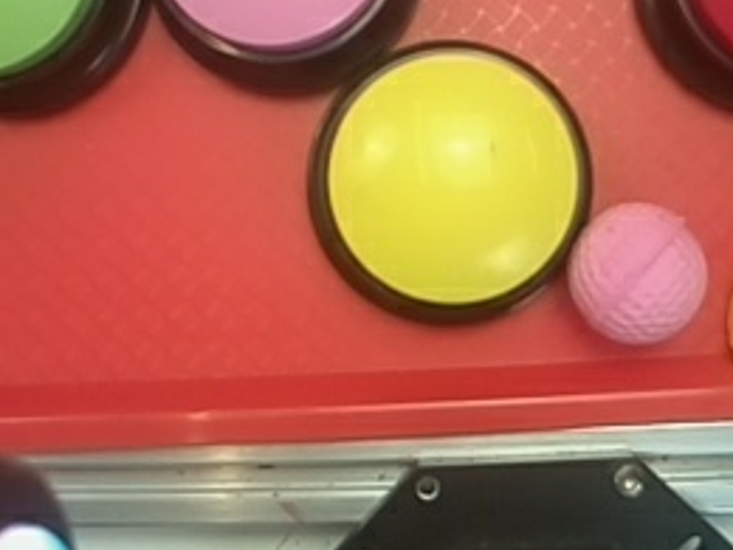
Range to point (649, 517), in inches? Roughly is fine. 11in
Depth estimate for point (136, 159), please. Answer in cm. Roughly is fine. 30cm
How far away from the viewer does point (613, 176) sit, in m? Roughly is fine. 0.29m
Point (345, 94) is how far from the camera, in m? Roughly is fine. 0.28m
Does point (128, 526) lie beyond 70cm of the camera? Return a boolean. false
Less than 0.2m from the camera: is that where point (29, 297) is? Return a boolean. false
